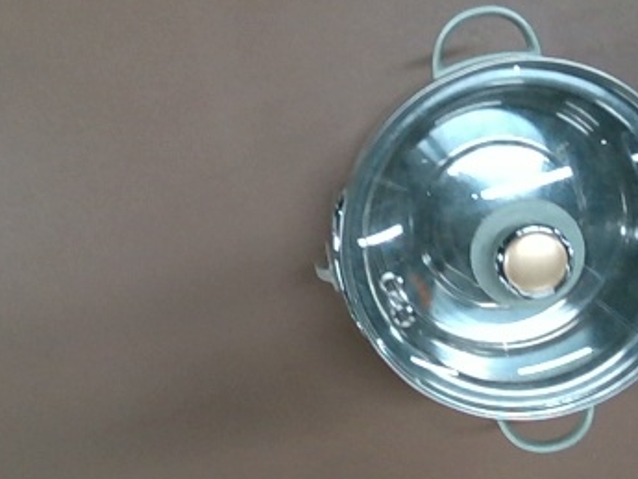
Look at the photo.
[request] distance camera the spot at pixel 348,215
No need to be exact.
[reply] 53 centimetres
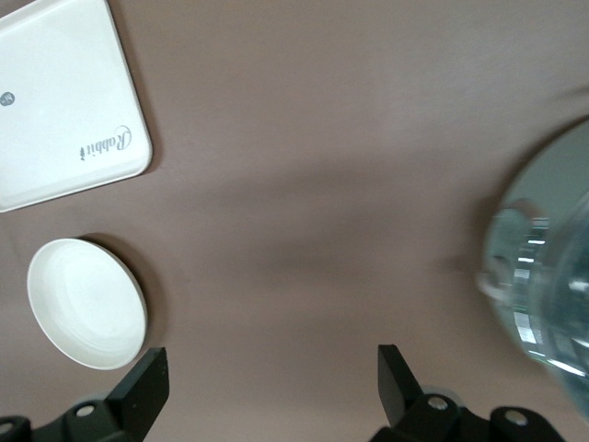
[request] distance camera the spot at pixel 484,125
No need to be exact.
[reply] 33 centimetres
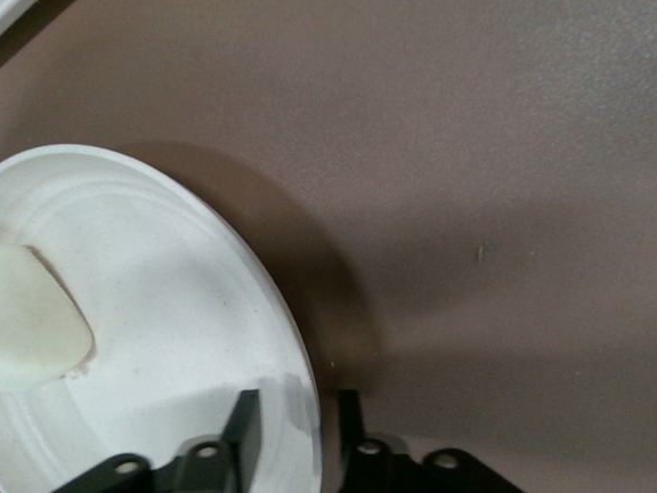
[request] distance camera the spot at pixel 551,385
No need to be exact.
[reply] 14 centimetres
